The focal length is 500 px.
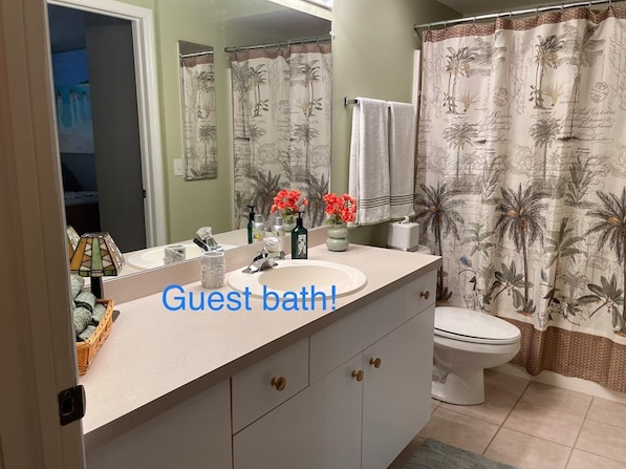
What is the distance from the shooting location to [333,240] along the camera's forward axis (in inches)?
87.6

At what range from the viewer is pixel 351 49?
7.95 ft

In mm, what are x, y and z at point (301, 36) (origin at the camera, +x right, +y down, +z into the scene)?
(-50, -848, 2161)

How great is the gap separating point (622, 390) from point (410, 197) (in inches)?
58.1

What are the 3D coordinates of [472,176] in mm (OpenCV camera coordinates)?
(891, -322, 2829)

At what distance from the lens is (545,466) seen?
6.99 ft

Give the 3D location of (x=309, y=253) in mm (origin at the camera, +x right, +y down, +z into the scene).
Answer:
(-14, 84, 2222)

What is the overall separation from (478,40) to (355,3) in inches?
29.4

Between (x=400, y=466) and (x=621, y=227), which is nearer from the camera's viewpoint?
(x=400, y=466)

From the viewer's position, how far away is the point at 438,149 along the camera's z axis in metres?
2.92

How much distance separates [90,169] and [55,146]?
0.87 metres

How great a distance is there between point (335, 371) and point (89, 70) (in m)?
1.11

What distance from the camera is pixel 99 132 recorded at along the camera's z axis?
1425mm

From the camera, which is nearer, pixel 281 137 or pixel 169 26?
pixel 169 26

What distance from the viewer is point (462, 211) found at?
2.90m

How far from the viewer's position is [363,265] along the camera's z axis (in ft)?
6.52

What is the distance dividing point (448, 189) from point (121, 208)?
1951mm

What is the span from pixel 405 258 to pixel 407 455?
867 mm

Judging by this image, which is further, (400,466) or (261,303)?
(400,466)

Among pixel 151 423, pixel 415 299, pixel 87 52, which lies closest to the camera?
pixel 151 423

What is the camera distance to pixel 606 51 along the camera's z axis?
7.95ft

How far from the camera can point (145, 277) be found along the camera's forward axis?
1.57 metres

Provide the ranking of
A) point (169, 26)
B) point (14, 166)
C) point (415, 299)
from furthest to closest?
point (415, 299) > point (169, 26) > point (14, 166)
